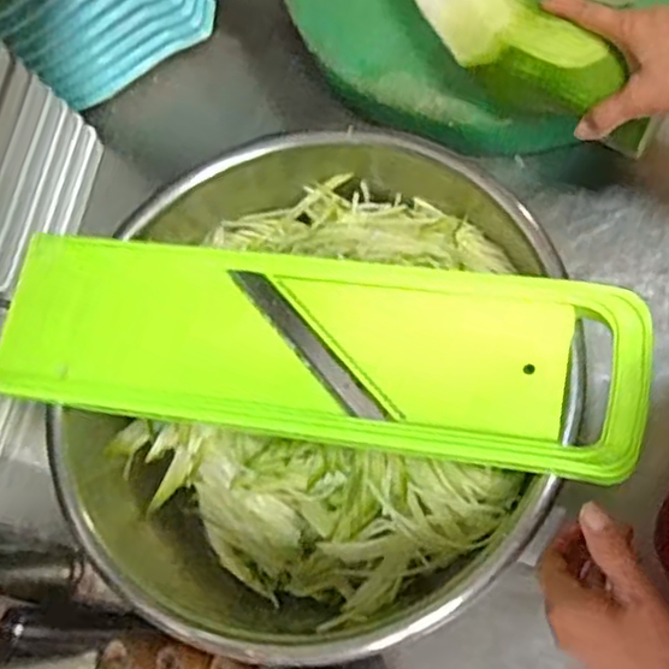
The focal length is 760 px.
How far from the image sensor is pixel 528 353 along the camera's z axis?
1.497 feet

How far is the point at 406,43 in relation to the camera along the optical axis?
666 mm

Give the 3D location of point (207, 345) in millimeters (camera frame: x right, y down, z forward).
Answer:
(-80, 9, 528)

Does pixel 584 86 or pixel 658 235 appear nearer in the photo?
pixel 584 86

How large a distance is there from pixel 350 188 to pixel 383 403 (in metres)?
0.207

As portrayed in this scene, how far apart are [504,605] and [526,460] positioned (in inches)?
7.13

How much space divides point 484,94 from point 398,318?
0.791ft

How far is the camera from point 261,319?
0.523 m

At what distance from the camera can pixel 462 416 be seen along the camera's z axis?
1.497 feet

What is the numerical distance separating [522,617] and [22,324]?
16.49 inches

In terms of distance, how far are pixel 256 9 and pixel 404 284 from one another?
1.527ft

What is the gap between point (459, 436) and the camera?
0.452 meters

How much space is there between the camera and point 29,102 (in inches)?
28.23

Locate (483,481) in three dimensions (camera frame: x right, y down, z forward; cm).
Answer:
(10.3, 10.1, 50.0)

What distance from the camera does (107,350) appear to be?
1.801 feet

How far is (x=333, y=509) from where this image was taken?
558 millimetres

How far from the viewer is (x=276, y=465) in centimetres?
54.2

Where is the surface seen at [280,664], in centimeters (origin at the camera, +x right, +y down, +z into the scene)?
(-3.1, 20.7, 47.2)

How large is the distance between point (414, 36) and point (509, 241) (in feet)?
0.731
